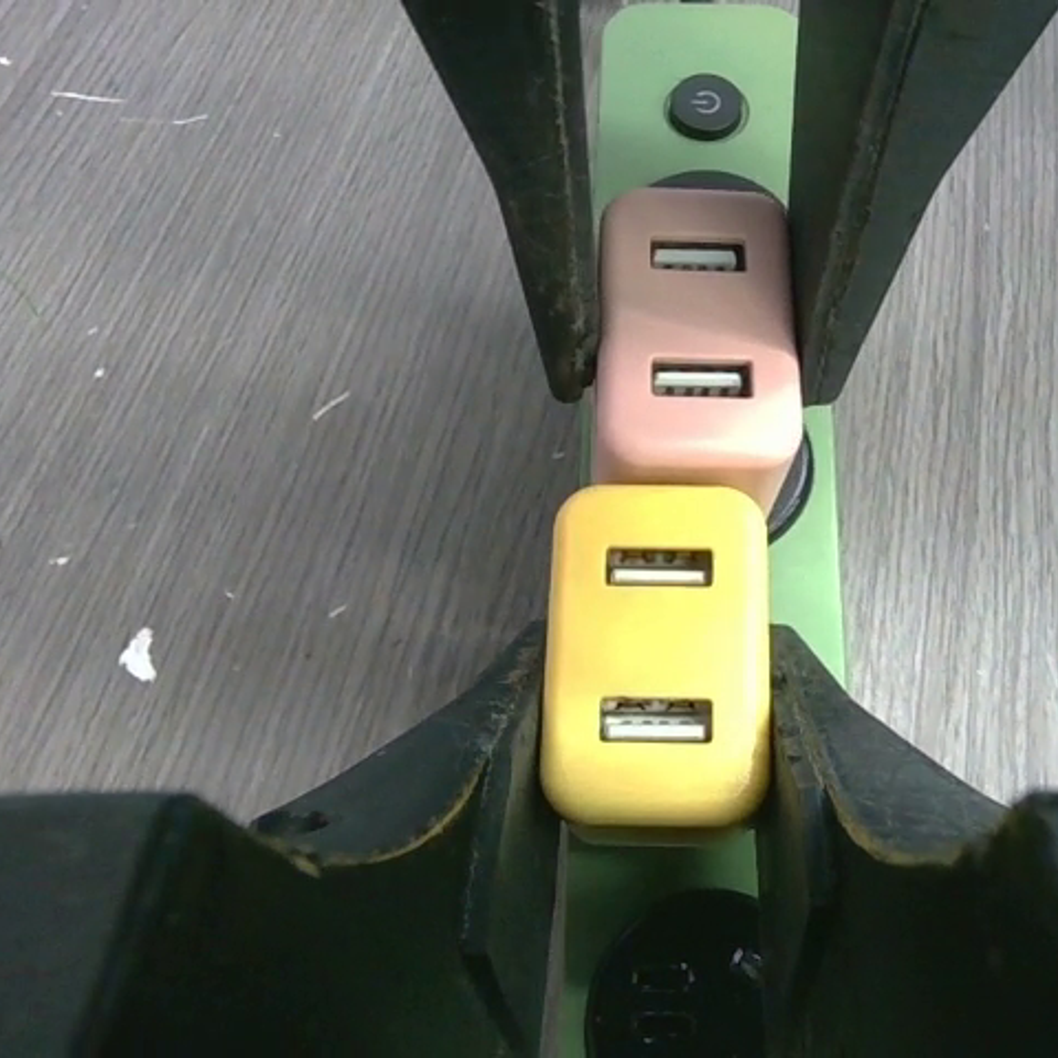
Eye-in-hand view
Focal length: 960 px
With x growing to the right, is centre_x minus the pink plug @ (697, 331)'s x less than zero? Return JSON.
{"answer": "yes"}
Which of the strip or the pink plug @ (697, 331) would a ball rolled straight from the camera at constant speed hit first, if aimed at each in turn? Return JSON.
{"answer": "the pink plug"}
